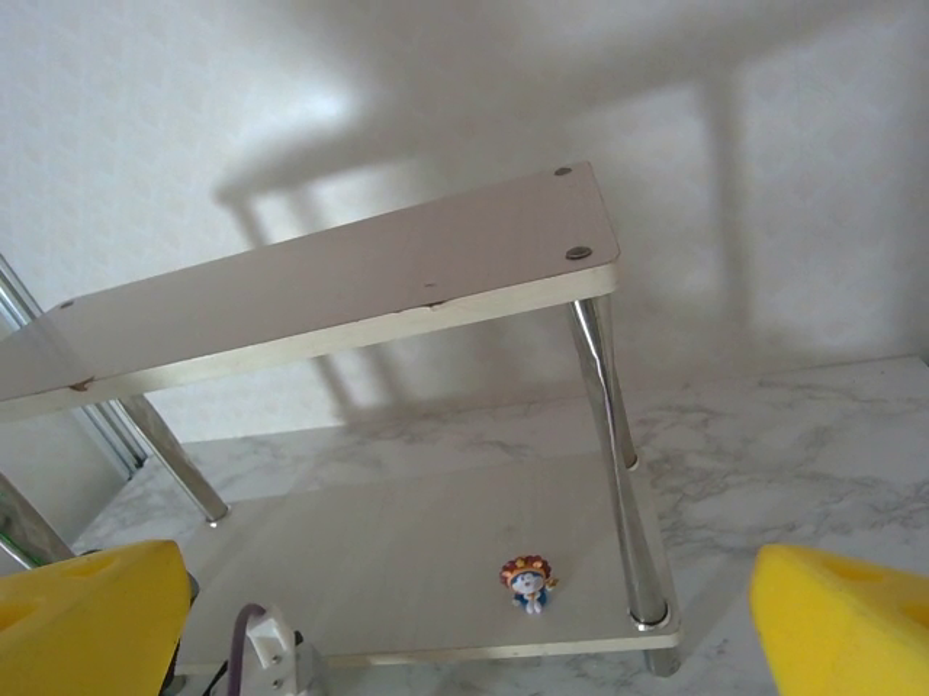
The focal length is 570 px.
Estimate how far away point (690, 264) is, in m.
0.636
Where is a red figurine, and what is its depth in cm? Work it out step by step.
Location: (529, 580)
Edge pixels: (513, 594), (550, 569)
Size in the image = √((550 − 513)² + (594 − 569)²) = 45 px
Actual size ≈ 3.5 cm
Distance = focal length × actual size ÷ size in the image = 570 × 3.5 ÷ 45 = 44.3 cm
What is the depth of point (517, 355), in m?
0.744
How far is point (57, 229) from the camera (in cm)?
75.9
